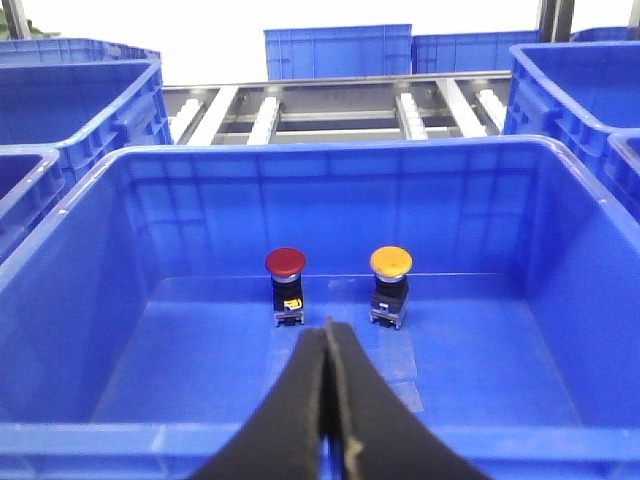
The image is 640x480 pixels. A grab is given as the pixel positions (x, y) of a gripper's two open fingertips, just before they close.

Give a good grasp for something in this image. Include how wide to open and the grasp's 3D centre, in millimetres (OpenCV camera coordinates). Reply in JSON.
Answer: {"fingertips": [[257, 287], [317, 279]], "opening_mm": 59, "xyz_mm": [-29, 54, 485]}

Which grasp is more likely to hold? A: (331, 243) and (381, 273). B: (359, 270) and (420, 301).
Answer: B

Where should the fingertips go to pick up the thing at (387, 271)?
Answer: [[359, 281], [421, 284]]

